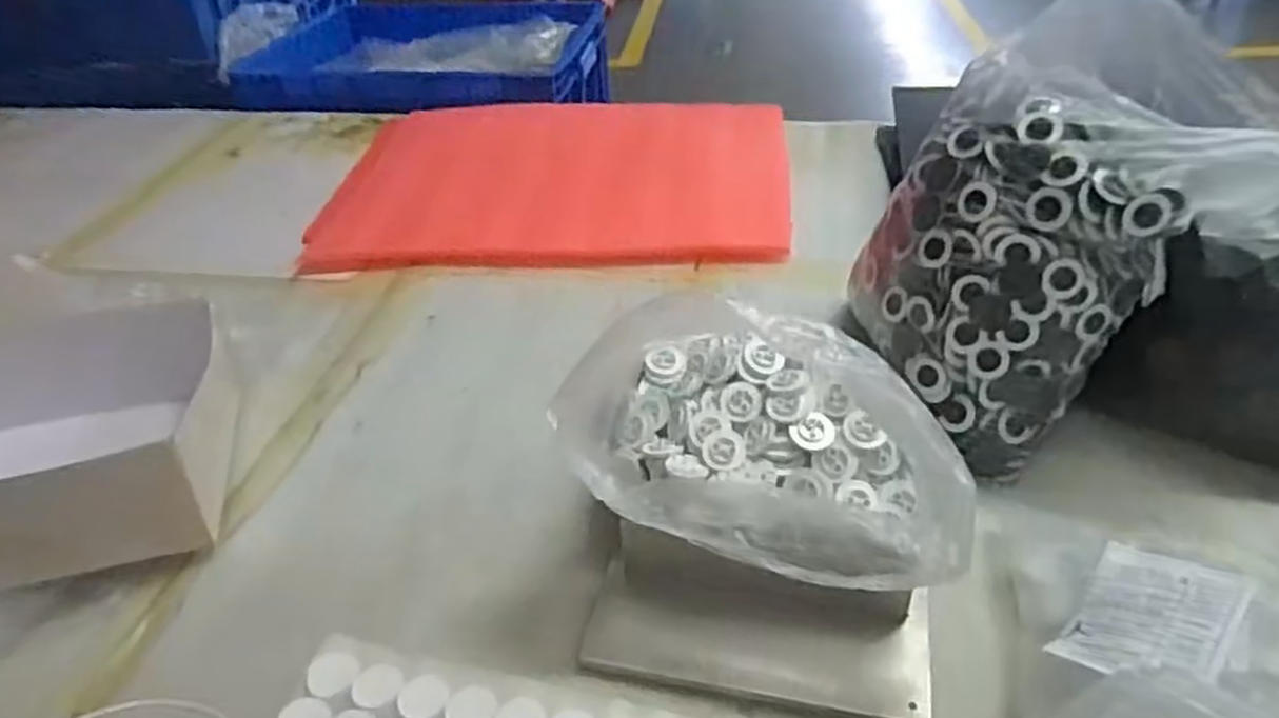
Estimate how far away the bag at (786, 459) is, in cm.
49.9
